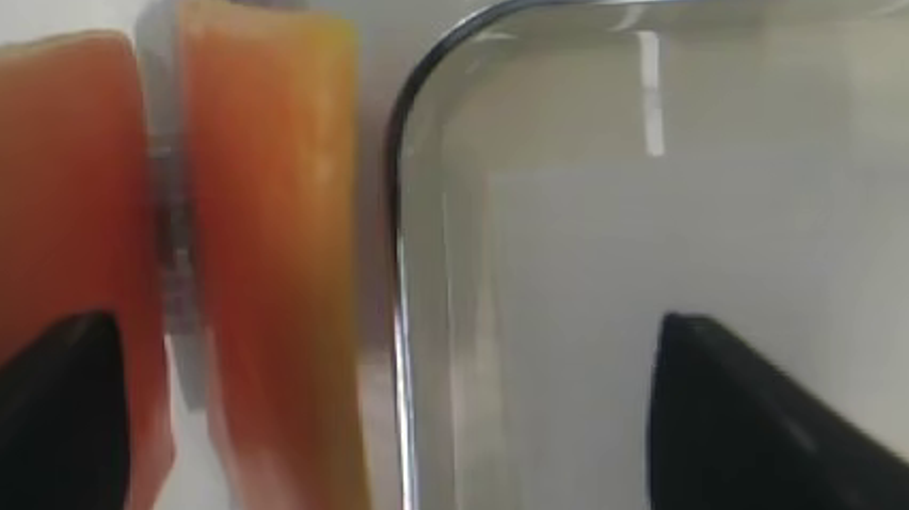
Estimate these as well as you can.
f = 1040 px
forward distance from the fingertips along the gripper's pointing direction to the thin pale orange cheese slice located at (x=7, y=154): 1.2 cm
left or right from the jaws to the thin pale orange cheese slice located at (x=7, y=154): left
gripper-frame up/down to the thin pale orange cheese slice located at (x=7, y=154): 2.0 cm up
